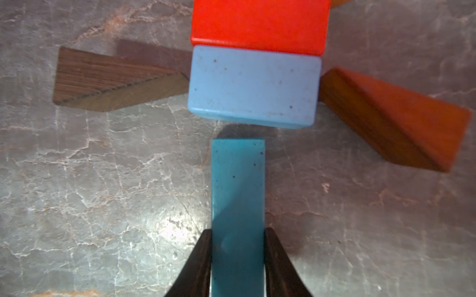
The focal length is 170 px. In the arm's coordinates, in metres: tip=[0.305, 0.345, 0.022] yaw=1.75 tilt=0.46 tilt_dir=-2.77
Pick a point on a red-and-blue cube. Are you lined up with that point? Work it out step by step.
Red-and-blue cube: at (254, 85)
Where the gripper would land: (236, 240)
Gap right in the picture ≈ 0.010 m
Gap up in the picture ≈ 0.075 m
Picture right, in the arm's axes = (cos(yaw), sin(yaw)) = (cos(1.75), sin(1.75)) = (-0.178, 0.984)
Picture up, in the arm's axes = (-sin(yaw), cos(yaw)) = (-0.984, -0.178)
Move = gap right · picture right + gap up · picture up = 0.010 · (-0.178, 0.984) + 0.075 · (-0.984, -0.178) = (-0.076, -0.004) m
New position = tip + move = (0.305, 0.345) + (-0.076, -0.004) = (0.229, 0.341) m
Distance to move = √((-0.076)² + (-0.004)²) = 0.076 m
Lined up (within 0.02 m)? 0.076 ≥ 0.02, so no
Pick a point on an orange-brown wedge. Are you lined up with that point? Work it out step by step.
Orange-brown wedge: at (394, 118)
Where the gripper would land: (236, 240)
Gap right in the picture ≈ 0.068 m
Gap up in the picture ≈ 0.062 m
Picture right, in the arm's axes = (cos(yaw), sin(yaw)) = (cos(1.75), sin(1.75)) = (-0.178, 0.984)
Picture up, in the arm's axes = (-sin(yaw), cos(yaw)) = (-0.984, -0.178)
Move = gap right · picture right + gap up · picture up = 0.068 · (-0.178, 0.984) + 0.062 · (-0.984, -0.178) = (-0.073, 0.056) m
New position = tip + move = (0.305, 0.345) + (-0.073, 0.056) = (0.232, 0.401) m
Distance to move = √((-0.073)² + 0.056²) = 0.092 m
Lined up (within 0.02 m)? 0.092 ≥ 0.02, so no
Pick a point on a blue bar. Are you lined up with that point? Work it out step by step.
Blue bar: at (237, 180)
Where the gripper would land: (236, 240)
Gap right in the picture ≈ 0.001 m
Gap up in the picture ≈ 0.032 m
Picture right, in the arm's axes = (cos(yaw), sin(yaw)) = (cos(1.75), sin(1.75)) = (-0.178, 0.984)
Picture up, in the arm's axes = (-sin(yaw), cos(yaw)) = (-0.984, -0.178)
Move = gap right · picture right + gap up · picture up = 0.001 · (-0.178, 0.984) + 0.032 · (-0.984, -0.178) = (-0.032, -0.005) m
New position = tip + move = (0.305, 0.345) + (-0.032, -0.005) = (0.273, 0.340) m
Distance to move = √((-0.032)² + (-0.005)²) = 0.032 m
Lined up (within 0.02 m)? 0.032 ≥ 0.02, so no
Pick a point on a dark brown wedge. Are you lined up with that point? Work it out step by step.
Dark brown wedge: at (116, 82)
Where the gripper would land: (236, 240)
Gap right in the picture ≈ -0.054 m
Gap up in the picture ≈ 0.077 m
Picture right, in the arm's axes = (cos(yaw), sin(yaw)) = (cos(1.75), sin(1.75)) = (-0.178, 0.984)
Picture up, in the arm's axes = (-sin(yaw), cos(yaw)) = (-0.984, -0.178)
Move = gap right · picture right + gap up · picture up = -0.054 · (-0.178, 0.984) + 0.077 · (-0.984, -0.178) = (-0.066, -0.067) m
New position = tip + move = (0.305, 0.345) + (-0.066, -0.067) = (0.239, 0.278) m
Distance to move = √((-0.066)² + (-0.067)²) = 0.094 m
Lined up (within 0.02 m)? 0.094 ≥ 0.02, so no
